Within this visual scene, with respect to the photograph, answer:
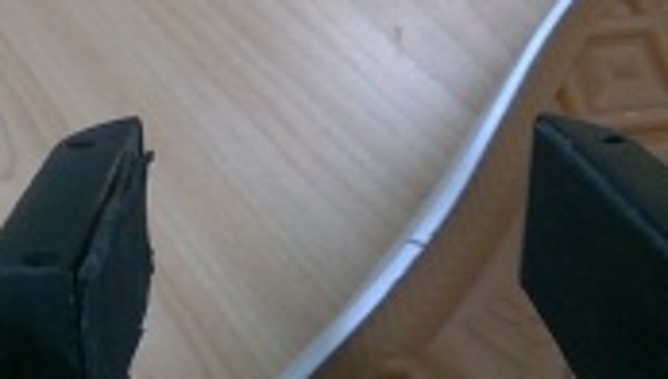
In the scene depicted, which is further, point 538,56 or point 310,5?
point 310,5

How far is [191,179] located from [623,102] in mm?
102

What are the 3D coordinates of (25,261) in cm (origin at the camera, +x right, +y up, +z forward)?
(-2.6, -0.6, 7.1)

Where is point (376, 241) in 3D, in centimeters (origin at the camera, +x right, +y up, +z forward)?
(1.0, -1.3, 21.6)

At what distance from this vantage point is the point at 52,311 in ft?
0.227

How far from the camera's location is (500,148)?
0.540 ft

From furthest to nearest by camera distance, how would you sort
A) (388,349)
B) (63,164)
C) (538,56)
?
(538,56) > (388,349) > (63,164)

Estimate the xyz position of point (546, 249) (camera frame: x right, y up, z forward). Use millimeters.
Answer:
(24, -7, 99)

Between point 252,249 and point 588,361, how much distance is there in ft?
0.421

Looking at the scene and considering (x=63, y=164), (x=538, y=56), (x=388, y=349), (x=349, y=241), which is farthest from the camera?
(x=349, y=241)

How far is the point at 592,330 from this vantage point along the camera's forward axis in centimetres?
8.9

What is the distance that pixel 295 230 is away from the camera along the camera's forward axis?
0.697 ft

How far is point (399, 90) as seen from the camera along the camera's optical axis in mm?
226

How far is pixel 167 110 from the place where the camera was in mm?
214

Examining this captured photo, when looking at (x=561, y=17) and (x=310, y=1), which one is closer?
(x=561, y=17)

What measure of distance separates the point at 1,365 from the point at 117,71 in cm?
15.4

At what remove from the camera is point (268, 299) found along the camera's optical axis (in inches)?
8.16

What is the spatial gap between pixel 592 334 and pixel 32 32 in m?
0.171

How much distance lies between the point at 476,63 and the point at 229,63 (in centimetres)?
6.8

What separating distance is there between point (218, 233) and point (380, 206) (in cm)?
4.2

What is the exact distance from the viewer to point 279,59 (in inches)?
8.75

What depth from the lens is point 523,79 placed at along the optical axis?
0.567ft

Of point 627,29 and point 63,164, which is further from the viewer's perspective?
point 627,29
